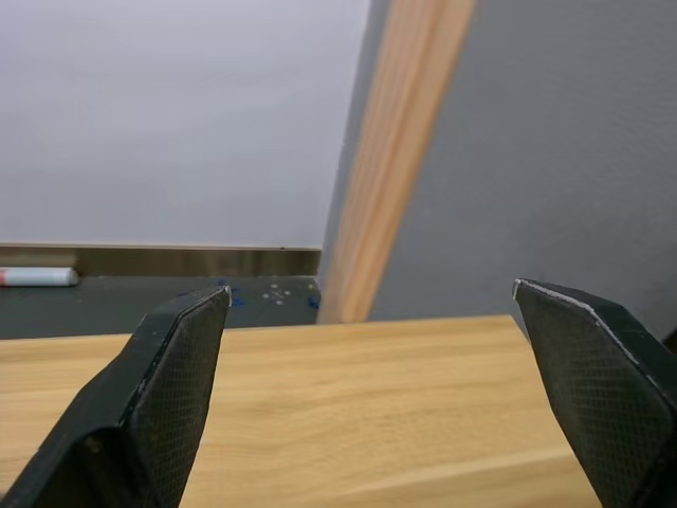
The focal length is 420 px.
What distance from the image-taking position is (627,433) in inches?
2.56

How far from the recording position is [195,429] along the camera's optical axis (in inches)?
3.12

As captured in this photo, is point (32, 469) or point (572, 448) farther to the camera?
point (572, 448)

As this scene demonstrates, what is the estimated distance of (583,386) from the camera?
0.250 feet

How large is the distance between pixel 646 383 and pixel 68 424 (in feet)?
0.279

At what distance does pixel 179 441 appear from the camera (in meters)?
0.072

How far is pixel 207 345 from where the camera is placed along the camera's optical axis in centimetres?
8.8

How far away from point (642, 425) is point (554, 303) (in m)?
0.030

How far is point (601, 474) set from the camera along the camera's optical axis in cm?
7.1

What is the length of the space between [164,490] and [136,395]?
0.019 meters

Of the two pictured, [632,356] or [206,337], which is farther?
[206,337]

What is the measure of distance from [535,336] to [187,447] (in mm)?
79

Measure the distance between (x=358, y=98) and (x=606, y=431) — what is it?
850 mm

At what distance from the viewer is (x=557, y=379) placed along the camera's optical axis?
0.278 ft

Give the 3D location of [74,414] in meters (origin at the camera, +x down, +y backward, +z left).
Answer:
(0.023, -0.059, 0.038)

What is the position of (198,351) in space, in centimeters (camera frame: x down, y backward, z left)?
(2.0, -8.2, 2.8)

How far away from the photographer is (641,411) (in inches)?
2.46

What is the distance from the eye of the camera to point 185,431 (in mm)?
75

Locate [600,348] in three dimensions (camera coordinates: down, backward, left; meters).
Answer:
(0.017, -0.072, -0.046)
